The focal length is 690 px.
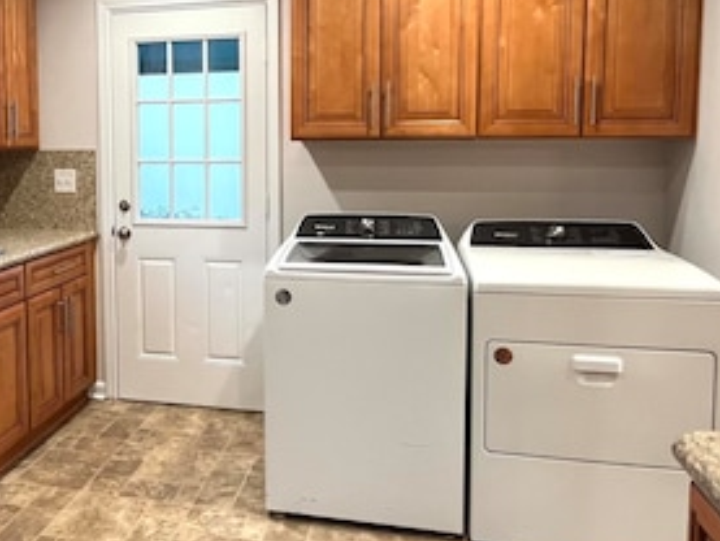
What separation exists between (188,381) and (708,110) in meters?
2.52

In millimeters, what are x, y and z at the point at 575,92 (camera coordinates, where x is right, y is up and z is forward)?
(794, 708, 2830)

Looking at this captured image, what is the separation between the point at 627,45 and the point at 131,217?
7.58ft

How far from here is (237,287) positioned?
3.40 m

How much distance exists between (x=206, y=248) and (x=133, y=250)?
0.39m

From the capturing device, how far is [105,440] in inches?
121

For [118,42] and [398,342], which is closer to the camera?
[398,342]

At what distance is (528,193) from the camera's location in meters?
3.25

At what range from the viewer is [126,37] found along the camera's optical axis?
3177mm

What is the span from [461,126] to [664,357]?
1091mm

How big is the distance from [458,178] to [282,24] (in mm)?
1084

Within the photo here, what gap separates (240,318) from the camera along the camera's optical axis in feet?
11.3

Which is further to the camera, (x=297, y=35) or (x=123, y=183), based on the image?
(x=123, y=183)

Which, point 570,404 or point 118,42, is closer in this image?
point 570,404

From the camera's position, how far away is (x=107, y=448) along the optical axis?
9.81ft

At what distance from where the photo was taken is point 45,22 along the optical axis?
3.18 metres

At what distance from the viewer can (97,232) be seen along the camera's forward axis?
3358 millimetres

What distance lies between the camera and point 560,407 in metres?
2.46

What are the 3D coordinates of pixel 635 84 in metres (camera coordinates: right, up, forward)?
(1.00, 0.73, 2.83)

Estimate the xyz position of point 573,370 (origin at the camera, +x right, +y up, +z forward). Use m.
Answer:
(0.63, -0.30, 2.43)

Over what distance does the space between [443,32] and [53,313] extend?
81.3 inches
